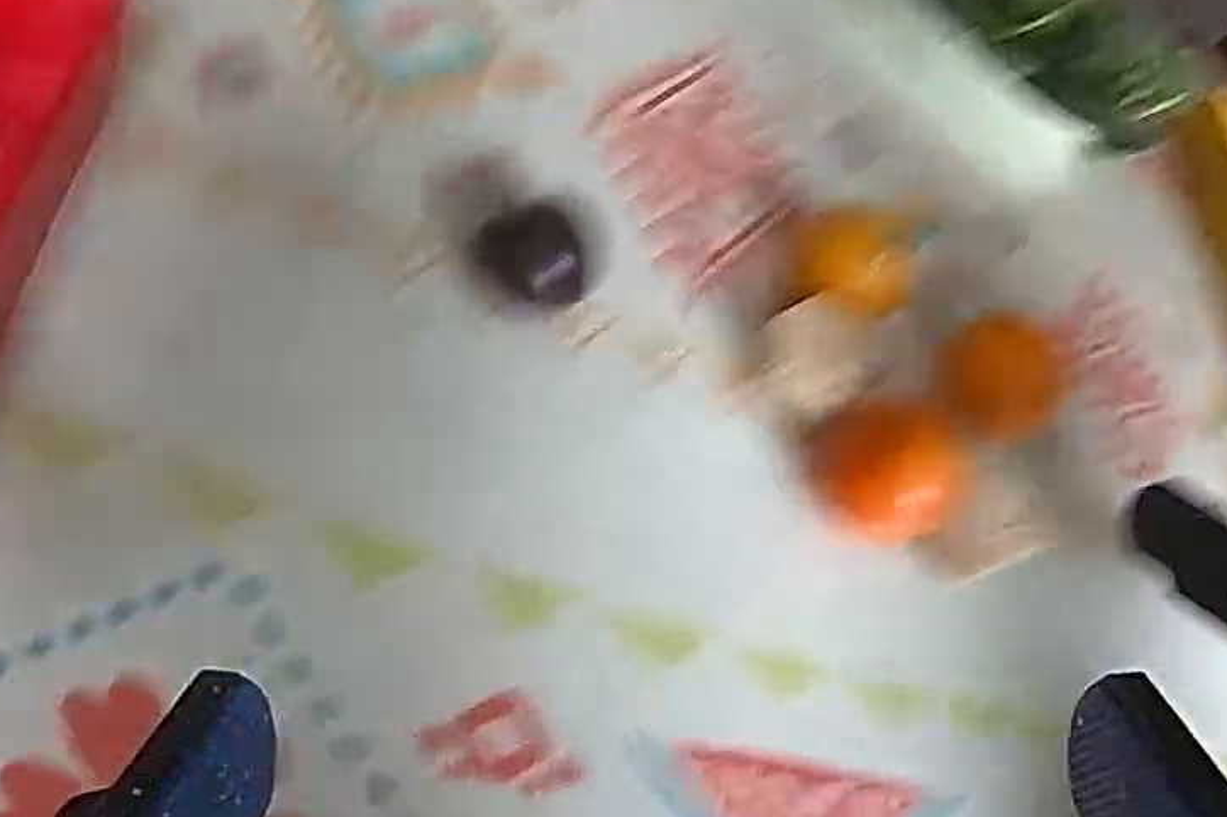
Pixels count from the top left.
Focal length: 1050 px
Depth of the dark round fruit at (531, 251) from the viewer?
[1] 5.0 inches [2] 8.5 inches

2

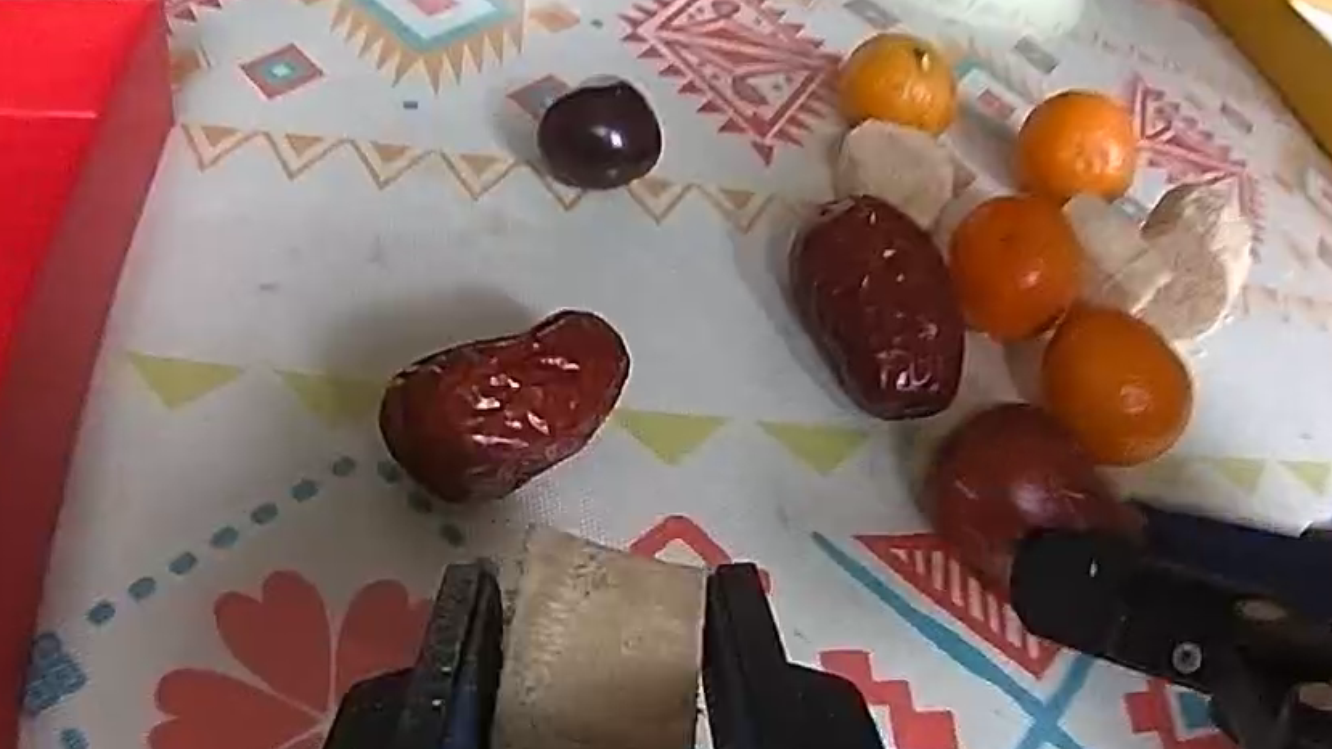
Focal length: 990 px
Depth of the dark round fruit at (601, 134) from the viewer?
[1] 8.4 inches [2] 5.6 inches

1

